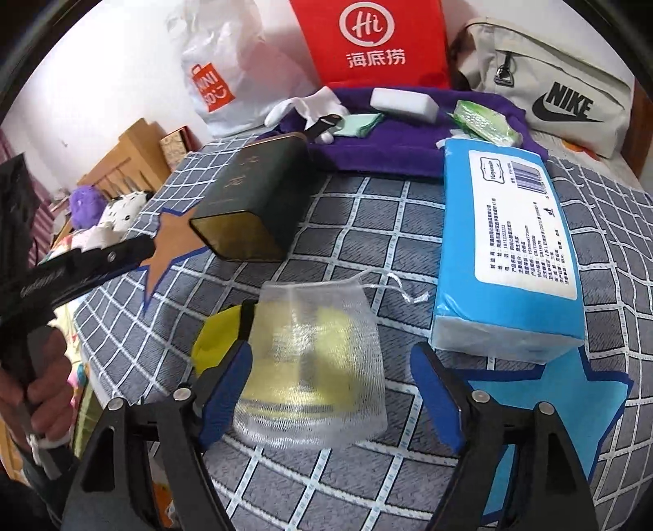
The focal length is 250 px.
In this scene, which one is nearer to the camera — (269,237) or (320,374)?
(320,374)

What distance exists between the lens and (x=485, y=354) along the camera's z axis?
12.9cm

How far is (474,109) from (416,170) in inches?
4.19

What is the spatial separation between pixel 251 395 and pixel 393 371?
0.085 metres

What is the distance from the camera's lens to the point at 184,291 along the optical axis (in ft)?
0.737

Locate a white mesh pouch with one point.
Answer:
(313, 363)

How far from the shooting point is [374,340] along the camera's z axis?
0.458 feet

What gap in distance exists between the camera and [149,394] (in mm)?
169

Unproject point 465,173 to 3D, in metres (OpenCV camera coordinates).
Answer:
(0.089, -0.070, 0.141)

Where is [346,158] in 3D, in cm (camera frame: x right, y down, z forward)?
(1.5, -12.1, 23.4)

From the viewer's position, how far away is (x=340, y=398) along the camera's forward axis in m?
0.127

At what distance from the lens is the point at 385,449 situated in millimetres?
119

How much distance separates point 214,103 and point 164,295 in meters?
0.363

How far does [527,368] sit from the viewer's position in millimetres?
117

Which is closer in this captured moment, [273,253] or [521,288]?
[521,288]

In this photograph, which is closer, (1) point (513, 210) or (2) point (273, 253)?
(1) point (513, 210)

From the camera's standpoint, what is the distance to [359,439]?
125mm

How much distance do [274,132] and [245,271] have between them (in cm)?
20.9
